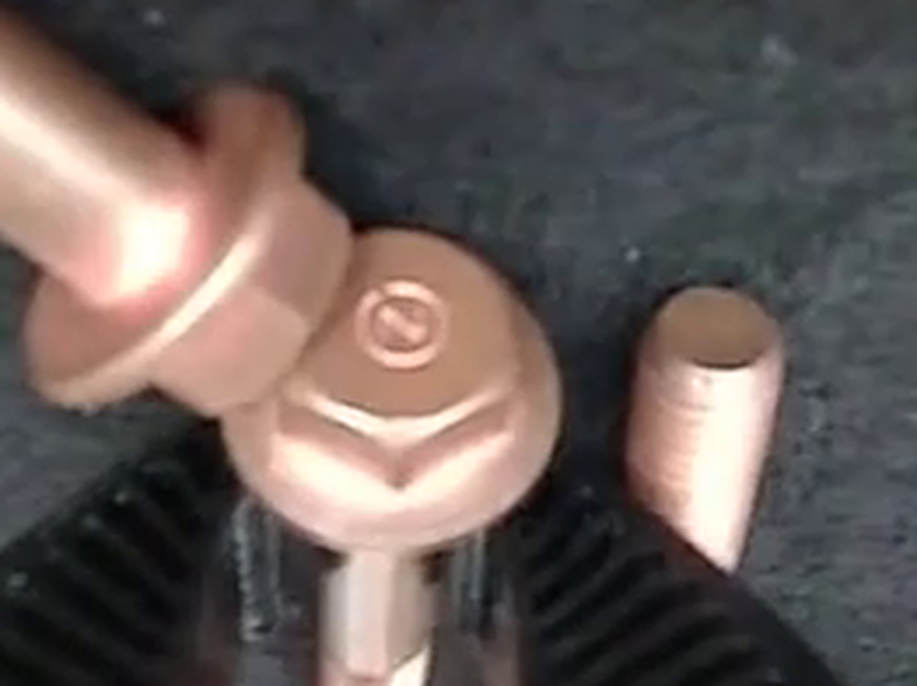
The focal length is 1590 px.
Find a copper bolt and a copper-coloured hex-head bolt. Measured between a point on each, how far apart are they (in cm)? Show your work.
Copper bolt: at (190, 260), depth ≈ 8.8 cm
Copper-coloured hex-head bolt: at (712, 355), depth ≈ 10.6 cm
Difference in the image plane ≈ 3.2 cm
Depth difference = 10.6 - 8.8 = 1.8 cm
Straight-line distance = √(difference in the image plane² + depth difference²) = √(3.2² + 1.8²) = 3.7 cm
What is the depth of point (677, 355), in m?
0.106
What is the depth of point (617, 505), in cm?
11.2
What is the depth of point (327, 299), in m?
0.094
